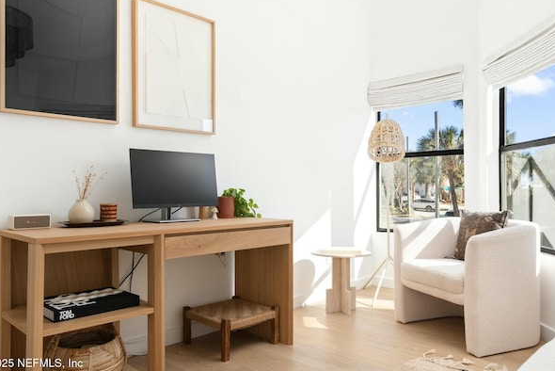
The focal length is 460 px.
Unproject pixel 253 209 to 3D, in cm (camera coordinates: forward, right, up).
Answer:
(315, -17, -17)

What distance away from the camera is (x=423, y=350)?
2.69 metres

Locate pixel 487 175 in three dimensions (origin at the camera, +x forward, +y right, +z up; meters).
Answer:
(3.77, 1.74, 0.08)

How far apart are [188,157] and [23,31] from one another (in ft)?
3.41

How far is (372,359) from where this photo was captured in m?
2.54

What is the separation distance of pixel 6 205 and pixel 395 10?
378 centimetres

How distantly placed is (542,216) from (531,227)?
0.52 meters

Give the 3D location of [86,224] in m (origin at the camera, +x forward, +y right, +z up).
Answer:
(2.17, -0.90, -0.18)

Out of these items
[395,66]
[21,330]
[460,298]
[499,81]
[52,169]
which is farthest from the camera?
[395,66]

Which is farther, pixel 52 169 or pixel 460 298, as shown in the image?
pixel 460 298

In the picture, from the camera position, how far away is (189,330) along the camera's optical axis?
9.12ft

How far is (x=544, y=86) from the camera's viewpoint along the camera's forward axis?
3149mm

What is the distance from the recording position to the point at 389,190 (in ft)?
15.1

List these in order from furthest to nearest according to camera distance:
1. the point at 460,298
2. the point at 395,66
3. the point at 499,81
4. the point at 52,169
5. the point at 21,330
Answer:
1. the point at 395,66
2. the point at 499,81
3. the point at 460,298
4. the point at 52,169
5. the point at 21,330

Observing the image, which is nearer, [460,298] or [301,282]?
[460,298]

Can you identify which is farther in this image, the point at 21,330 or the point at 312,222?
the point at 312,222

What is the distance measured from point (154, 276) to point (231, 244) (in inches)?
18.7

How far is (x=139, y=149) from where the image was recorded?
2561 mm

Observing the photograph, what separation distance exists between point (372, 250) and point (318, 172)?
1.21m

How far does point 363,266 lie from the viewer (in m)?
4.44

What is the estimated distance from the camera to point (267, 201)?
340 cm

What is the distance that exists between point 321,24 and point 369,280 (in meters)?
2.39

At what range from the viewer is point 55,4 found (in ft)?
7.43
